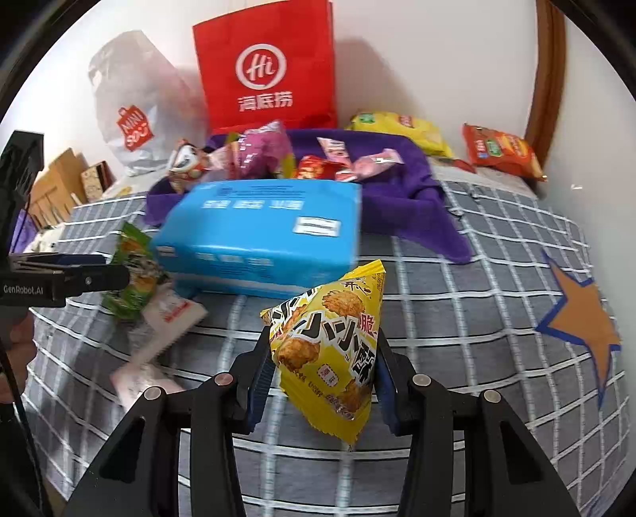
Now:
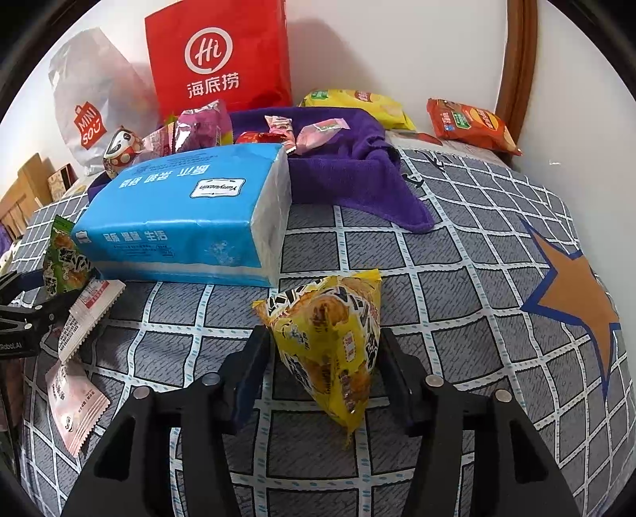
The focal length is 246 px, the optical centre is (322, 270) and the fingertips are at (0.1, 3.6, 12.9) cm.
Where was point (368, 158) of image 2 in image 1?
[423, 198]
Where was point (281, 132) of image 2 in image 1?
[340, 159]
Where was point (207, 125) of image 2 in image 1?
[272, 148]
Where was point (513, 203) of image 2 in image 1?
[536, 234]
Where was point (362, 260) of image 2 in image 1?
[417, 286]
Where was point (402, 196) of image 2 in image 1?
[448, 232]
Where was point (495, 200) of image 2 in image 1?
[521, 232]
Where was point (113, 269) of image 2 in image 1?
[192, 280]
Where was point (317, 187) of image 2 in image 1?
[380, 220]
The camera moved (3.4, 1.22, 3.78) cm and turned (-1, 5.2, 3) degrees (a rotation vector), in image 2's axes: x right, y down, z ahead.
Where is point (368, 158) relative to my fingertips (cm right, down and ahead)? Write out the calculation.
In image 1: (423, 198)
Lens distortion: small
With the camera's turn undone = (423, 198) rotated by (1, -5.2, -3) degrees = (394, 191)
Parallax in y = 191 − 158 = 33 px
Pixels from centre = 191 − 270 = -79 px
Depth = (focal length × move down − pixels from centre × move ahead) ÷ parallax = (246 × 1.22 − (-79) × 3.78) ÷ 33 = (300.12 − (-298.62)) ÷ 33 = 598.74 ÷ 33 = 18.1 cm
Right of the camera ≈ 3.7 cm
Down from the camera ≈ -9.0 cm
Offset = (right, down, depth) − fingertips = (3.7, -9.0, 18.1) − (0.1, 3.6, 12.9) = (3.6, -12.6, 5.2) cm
If I closed now, would that point be between the fingertips? no
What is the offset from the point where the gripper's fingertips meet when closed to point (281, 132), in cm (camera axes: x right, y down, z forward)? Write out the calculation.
In image 1: (340, 159)
Lens distortion: too large to triangulate
Depth ≈ 24.0 cm
Right of the camera ≈ -4.6 cm
Down from the camera ≈ -15.4 cm
Offset = (right, down, depth) − fingertips = (-4.6, -15.4, 24.0) − (0.1, 3.6, 12.9) = (-4.7, -19.0, 11.1) cm
If I closed now, would that point be between the fingertips? no
